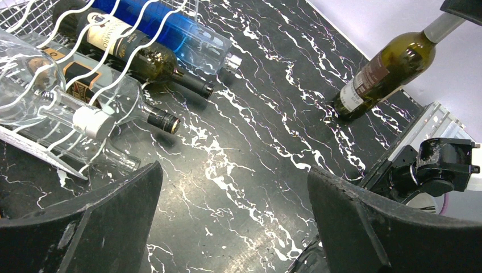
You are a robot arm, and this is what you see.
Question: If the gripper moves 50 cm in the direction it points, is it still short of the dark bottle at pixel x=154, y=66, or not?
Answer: No.

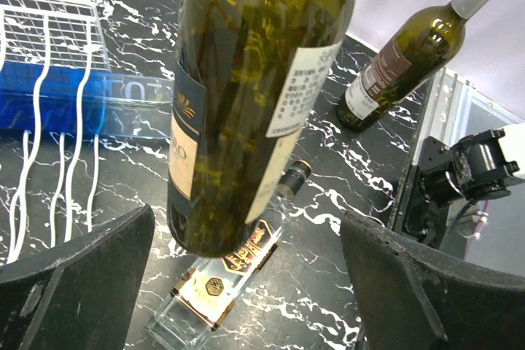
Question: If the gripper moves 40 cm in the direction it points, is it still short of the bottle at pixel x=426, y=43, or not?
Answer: No.

